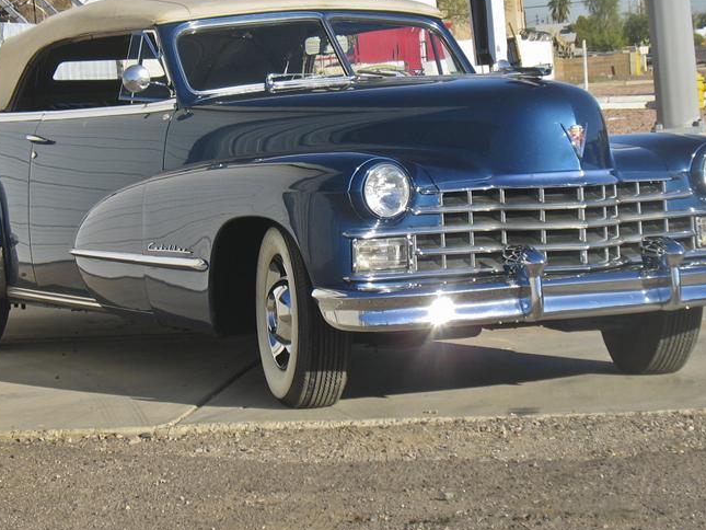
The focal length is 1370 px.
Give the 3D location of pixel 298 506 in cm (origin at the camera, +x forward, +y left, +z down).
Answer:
(409, 16, 72)

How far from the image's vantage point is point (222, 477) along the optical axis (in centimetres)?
444

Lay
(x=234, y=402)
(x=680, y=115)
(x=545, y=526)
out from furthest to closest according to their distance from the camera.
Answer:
(x=680, y=115) → (x=234, y=402) → (x=545, y=526)

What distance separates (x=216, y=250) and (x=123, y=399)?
0.82m

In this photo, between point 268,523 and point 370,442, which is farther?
point 370,442

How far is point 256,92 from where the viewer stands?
18.9ft

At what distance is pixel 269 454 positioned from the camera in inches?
184

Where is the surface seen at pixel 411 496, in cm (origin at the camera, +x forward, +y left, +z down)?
(412, -17, 69)

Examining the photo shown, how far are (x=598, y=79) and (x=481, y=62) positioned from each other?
209 ft

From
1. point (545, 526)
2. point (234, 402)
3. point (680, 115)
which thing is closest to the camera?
point (545, 526)

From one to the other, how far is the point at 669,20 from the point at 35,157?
5.68 meters

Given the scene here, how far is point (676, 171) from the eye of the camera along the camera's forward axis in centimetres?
527

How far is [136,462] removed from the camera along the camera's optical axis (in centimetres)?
468

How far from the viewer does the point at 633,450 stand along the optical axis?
4.55 metres

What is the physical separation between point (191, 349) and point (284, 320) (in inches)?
73.7

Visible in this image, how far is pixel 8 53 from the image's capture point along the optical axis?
7007 mm

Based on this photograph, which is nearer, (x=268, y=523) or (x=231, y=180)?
(x=268, y=523)

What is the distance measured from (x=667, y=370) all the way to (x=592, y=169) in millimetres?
1158

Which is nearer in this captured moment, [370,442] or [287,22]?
[370,442]

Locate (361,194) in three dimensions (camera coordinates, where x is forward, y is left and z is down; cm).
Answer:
(463, -3, -24)

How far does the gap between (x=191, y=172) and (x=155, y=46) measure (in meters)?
0.78

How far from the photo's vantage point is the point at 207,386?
5866 millimetres

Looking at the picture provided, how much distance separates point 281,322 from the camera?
5160mm
